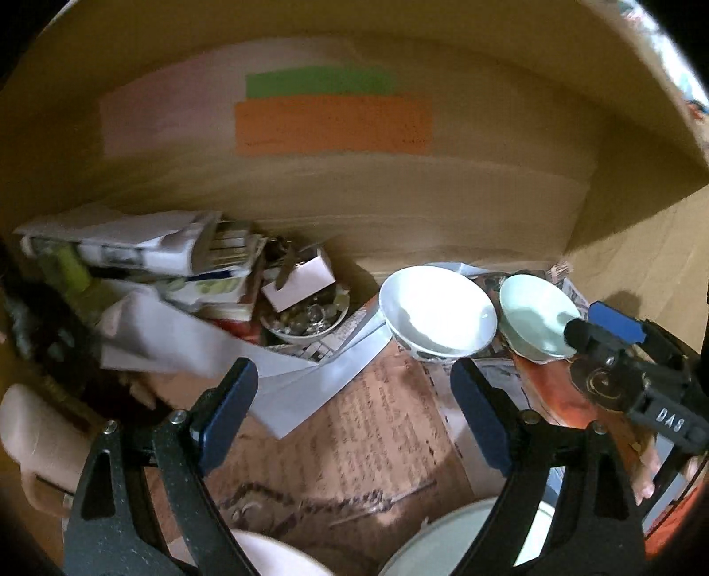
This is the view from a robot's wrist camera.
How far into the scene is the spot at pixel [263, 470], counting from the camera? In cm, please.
Roughly 20.2 centimeters from the viewpoint.

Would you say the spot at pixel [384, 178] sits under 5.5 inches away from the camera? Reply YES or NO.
NO

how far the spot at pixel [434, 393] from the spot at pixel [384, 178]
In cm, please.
Somewhere around 24.1 centimeters.

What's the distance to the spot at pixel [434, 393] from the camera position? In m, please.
It's 0.273 meters away.

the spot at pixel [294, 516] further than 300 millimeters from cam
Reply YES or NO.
NO

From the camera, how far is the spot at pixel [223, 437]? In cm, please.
Somewhere near 7.4 centimeters.

